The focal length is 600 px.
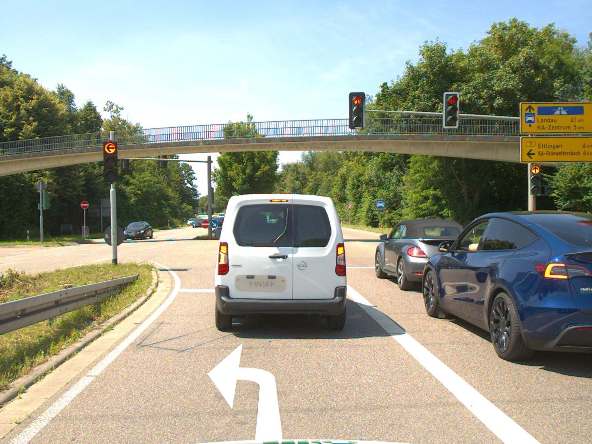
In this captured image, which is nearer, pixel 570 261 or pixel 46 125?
pixel 570 261

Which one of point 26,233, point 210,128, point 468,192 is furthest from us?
point 26,233

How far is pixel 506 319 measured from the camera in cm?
681

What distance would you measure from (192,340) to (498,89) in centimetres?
3389

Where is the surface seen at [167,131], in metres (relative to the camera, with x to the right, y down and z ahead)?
(-8.61, -5.76, 39.88)

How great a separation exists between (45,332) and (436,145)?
31936 millimetres

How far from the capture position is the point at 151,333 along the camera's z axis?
769cm

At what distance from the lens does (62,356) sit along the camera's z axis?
20.4 feet

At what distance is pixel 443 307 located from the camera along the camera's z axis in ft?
29.9

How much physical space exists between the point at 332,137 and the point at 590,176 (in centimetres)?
1446

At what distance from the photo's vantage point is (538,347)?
6192mm

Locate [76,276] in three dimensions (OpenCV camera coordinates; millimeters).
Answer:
(-5203, 1237, 14027)

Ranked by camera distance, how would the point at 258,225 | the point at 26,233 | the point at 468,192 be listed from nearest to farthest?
the point at 258,225, the point at 468,192, the point at 26,233

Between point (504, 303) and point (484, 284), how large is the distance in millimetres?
1066

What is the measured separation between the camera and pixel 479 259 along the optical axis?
25.3 feet

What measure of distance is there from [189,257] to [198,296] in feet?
38.2

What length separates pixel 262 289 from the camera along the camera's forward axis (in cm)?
778

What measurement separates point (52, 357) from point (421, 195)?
4432 cm

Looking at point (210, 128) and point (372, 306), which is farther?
point (210, 128)

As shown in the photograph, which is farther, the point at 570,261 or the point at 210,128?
the point at 210,128

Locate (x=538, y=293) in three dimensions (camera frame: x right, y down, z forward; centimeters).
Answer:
(245, 69, 610)

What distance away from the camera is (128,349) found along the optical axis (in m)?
6.73

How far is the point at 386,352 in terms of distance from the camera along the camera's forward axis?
686 cm
